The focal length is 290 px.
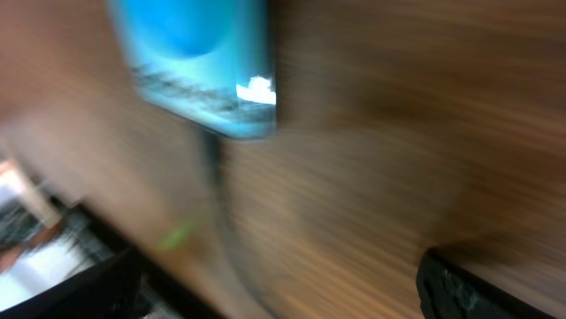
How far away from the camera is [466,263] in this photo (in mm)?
88

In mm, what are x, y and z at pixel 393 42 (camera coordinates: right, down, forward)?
(27, -27, 67)

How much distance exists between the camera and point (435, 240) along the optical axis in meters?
0.090

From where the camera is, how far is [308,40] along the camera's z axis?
0.079 m

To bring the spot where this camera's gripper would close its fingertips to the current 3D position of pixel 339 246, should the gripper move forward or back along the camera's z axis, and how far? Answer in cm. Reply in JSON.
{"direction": "forward", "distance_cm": 2.4}

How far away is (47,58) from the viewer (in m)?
0.190

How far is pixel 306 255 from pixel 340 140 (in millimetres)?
70

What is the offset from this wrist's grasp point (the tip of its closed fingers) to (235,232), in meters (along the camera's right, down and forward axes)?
(-0.026, 0.008, 0.072)

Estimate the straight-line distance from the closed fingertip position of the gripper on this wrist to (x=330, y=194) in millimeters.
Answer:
31

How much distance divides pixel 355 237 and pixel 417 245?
0.023m

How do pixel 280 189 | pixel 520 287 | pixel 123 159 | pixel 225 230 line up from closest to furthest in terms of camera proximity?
pixel 520 287, pixel 280 189, pixel 225 230, pixel 123 159

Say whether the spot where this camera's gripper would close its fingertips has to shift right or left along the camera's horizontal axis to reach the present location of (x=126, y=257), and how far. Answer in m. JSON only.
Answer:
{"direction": "left", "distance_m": 0.046}

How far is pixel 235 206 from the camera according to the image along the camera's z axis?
0.494 ft

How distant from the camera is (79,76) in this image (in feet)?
0.580

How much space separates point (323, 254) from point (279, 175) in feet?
0.141

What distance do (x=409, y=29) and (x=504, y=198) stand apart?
1.89 inches

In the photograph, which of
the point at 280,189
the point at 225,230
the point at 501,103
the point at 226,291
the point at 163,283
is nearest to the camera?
the point at 501,103

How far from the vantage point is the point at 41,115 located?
27.2 cm

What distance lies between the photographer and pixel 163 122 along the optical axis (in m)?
0.148

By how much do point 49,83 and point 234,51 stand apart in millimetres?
208

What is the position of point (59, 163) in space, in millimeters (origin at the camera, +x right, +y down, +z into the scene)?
(-261, 6, 336)

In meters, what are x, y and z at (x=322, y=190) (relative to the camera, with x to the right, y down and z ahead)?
(0.016, 0.012, 0.107)

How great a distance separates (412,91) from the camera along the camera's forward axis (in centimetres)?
7.1

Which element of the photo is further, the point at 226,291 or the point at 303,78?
the point at 226,291

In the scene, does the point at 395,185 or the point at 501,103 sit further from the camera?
the point at 395,185

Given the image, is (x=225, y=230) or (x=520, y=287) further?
(x=225, y=230)

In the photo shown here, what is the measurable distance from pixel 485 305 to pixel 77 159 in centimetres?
32.9
